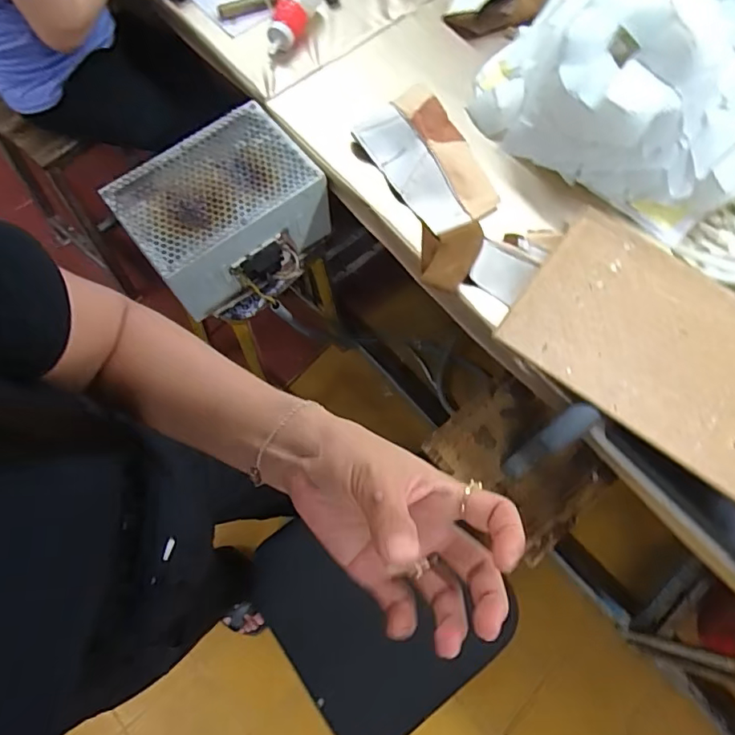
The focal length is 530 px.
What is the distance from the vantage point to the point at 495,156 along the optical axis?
2.782ft

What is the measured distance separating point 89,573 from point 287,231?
625 millimetres

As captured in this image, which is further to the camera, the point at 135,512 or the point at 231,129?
the point at 231,129

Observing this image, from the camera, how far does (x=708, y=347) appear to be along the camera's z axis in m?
0.703

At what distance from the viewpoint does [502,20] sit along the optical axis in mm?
938

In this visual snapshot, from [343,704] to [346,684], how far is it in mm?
27

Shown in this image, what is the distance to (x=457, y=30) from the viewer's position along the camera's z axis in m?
0.937

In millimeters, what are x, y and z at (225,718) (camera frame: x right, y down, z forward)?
(-325, 800, 1197)

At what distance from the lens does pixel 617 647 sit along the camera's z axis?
1220mm

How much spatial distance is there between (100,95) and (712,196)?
1095 millimetres

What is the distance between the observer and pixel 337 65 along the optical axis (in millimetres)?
912

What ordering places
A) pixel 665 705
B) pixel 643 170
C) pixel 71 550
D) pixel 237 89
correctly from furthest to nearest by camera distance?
pixel 665 705, pixel 237 89, pixel 643 170, pixel 71 550

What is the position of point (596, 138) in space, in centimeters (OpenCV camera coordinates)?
(31.8, -31.8, 72.8)

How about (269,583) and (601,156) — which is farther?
(269,583)

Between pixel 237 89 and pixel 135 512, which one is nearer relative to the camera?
pixel 135 512

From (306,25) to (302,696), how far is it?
55.22 inches

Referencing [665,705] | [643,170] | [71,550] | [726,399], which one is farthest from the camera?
[665,705]

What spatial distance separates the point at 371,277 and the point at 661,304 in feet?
2.903

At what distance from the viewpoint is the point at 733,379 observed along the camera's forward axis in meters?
0.686

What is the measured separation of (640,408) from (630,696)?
92.3 centimetres

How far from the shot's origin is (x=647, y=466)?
68.6 centimetres

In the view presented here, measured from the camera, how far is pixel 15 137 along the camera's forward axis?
1087 millimetres

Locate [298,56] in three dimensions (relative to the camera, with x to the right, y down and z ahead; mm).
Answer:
(-119, -541, 914)
